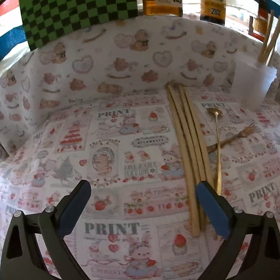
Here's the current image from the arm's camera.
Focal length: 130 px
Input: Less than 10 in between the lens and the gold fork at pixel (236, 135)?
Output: Yes.
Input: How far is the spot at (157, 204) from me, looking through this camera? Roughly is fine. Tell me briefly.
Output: Roughly 4 in from the viewpoint.
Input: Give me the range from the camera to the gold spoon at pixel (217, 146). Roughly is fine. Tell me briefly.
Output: I'd estimate 6 in.
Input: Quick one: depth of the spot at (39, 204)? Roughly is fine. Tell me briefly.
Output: It's roughly 5 in from the lens.
